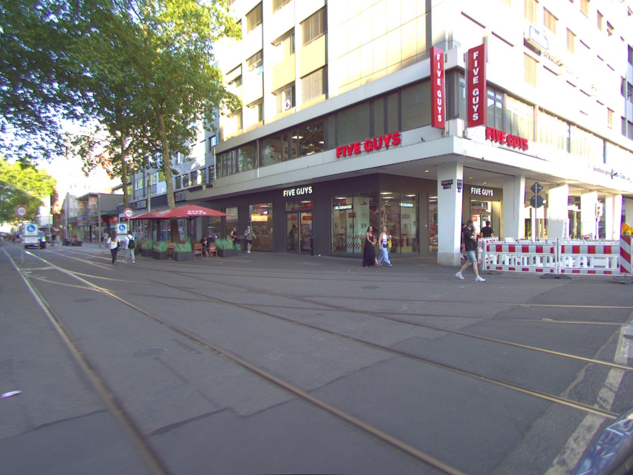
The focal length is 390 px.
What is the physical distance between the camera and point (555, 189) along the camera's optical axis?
24043 mm

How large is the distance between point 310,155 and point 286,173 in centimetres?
170

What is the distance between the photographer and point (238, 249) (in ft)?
89.5

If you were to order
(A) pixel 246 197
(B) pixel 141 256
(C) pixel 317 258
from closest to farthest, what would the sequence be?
1. (C) pixel 317 258
2. (B) pixel 141 256
3. (A) pixel 246 197

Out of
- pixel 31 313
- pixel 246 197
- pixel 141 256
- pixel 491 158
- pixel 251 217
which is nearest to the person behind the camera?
pixel 31 313

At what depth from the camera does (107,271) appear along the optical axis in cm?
1531

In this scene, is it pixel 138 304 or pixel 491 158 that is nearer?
pixel 138 304

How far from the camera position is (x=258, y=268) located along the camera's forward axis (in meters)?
15.4

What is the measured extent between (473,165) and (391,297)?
497 inches

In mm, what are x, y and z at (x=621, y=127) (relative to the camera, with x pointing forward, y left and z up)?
(31266, -23661, 8227)

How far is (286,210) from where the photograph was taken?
24023 mm

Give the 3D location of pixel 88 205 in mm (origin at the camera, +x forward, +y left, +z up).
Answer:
(67947, 40368, 5484)

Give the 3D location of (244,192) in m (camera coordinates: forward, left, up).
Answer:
(27.89, 5.19, 3.07)

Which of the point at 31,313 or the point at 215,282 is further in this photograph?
the point at 215,282

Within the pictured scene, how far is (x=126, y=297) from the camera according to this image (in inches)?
364

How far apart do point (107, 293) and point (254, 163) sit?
1716 centimetres

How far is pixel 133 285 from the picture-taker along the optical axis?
441 inches

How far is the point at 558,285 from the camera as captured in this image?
10.1 m

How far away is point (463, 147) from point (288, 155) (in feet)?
36.7

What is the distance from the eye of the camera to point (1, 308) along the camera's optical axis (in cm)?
796

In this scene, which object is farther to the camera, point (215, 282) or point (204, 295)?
point (215, 282)

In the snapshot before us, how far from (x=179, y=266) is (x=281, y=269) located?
4.78 metres

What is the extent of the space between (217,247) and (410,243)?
1196cm
